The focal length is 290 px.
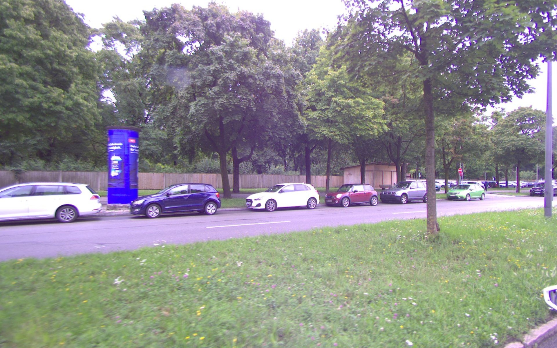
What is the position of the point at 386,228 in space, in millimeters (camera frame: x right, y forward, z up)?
(2551, 6865, -1219)

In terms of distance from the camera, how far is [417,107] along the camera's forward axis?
6.92 meters

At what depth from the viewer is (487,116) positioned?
160ft

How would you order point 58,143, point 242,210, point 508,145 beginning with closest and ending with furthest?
point 242,210
point 58,143
point 508,145

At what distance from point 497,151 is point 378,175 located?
56.1 feet

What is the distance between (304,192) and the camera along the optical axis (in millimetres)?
16171

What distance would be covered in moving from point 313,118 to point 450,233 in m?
14.3

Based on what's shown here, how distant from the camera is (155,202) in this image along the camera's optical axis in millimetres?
12024

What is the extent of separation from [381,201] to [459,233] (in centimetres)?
1388

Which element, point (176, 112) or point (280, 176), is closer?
point (176, 112)

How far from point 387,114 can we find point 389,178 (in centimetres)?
3826

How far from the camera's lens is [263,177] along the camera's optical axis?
38926mm

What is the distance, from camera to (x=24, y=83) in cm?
1333

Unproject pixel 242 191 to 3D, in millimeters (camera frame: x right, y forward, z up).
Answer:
(-3291, 24903, -1274)

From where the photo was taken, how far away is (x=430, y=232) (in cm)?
579

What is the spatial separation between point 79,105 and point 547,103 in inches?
790

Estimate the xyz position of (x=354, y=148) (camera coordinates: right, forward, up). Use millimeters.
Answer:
(8594, 33122, 3069)

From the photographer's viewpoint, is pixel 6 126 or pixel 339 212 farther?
pixel 6 126

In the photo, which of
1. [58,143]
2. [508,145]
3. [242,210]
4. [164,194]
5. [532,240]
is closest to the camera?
[532,240]

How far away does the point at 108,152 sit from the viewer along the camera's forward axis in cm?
1409

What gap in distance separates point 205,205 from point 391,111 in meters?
8.95

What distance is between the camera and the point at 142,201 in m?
11.8
